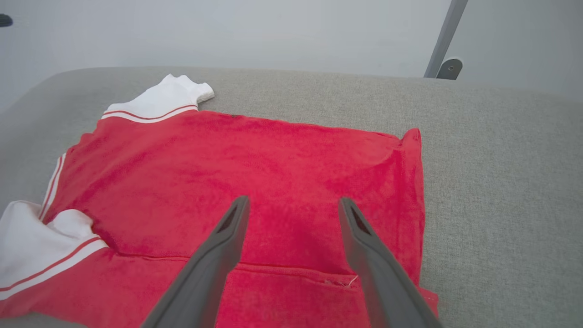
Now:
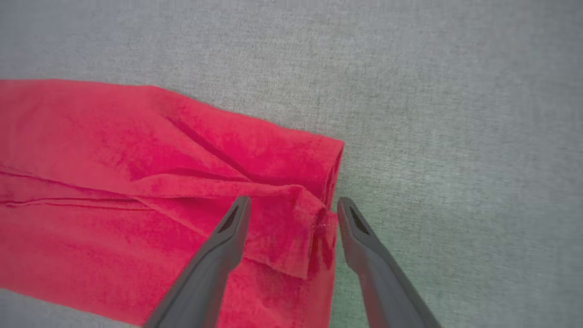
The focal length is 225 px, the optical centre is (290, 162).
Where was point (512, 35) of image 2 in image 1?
[528, 166]
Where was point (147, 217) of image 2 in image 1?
[275, 279]
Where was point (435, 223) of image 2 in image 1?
[502, 301]
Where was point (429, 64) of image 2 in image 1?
[474, 182]
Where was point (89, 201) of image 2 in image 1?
hidden
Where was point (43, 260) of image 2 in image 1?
hidden
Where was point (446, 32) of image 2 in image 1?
[481, 162]
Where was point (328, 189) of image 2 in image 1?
[419, 268]
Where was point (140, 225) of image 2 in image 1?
[269, 285]
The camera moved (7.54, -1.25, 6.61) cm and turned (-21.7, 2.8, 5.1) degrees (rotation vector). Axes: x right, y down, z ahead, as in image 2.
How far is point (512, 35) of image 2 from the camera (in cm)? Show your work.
Match in image 1: (528, 166)
Lens distortion: too large to triangulate
Estimated depth ≈ 15.0 cm
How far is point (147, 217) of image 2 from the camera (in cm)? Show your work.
Match in image 1: (275, 279)
Lens distortion: small
Corrected for the turn = (275, 279) rotated by (21.7, -2.8, -5.1) degrees = (272, 186)
Disparity in x = 272 - 147 = 125 px
Pixels from centre = 272 - 290 = -18 px
Depth = (focal length × move right - pixels from centre × move ahead) / disparity = (225 × 7.54 - (-18) × 6.61) / 125 = (1696.5 - (-118.98)) / 125 = 1815.48 / 125 = 14.5 cm
